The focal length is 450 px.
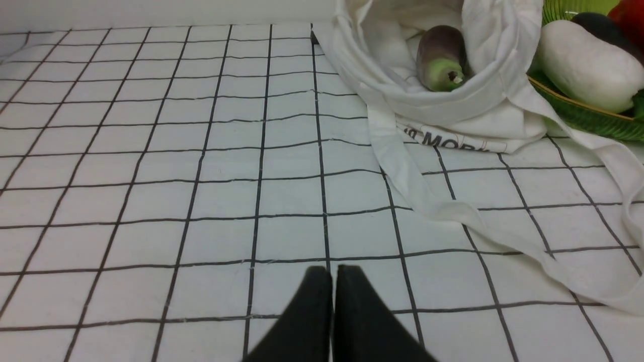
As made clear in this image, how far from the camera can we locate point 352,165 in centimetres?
34.2

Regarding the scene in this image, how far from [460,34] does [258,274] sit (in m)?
0.282

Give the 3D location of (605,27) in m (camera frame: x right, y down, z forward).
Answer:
(0.258, -0.147, 0.419)

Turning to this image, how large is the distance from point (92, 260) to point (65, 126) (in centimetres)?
15.5

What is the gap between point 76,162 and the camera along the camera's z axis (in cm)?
34.7

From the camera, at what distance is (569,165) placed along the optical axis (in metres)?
0.341

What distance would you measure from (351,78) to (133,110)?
0.191m

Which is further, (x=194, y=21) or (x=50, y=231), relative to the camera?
(x=194, y=21)

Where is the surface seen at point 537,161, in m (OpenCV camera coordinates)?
(0.161, -0.019, 0.344)

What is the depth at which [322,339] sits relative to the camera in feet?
0.268

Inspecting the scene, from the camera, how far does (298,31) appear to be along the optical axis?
1.664ft

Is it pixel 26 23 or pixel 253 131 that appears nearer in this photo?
pixel 253 131

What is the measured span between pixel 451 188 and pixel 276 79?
0.668 ft

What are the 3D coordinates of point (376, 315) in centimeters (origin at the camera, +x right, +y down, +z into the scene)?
(1.0, 2.5, 8.8)

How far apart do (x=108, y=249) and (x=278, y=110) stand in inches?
7.05

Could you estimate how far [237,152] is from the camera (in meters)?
0.355

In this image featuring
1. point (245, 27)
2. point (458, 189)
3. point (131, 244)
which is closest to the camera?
point (131, 244)

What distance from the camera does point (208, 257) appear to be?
0.923ft

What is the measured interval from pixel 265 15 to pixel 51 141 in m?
0.270

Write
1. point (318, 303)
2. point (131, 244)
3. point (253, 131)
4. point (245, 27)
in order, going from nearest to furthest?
1. point (318, 303)
2. point (131, 244)
3. point (253, 131)
4. point (245, 27)

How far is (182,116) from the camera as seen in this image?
1.279ft

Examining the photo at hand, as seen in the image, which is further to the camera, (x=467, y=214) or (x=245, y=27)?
(x=245, y=27)

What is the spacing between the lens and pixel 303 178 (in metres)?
0.333
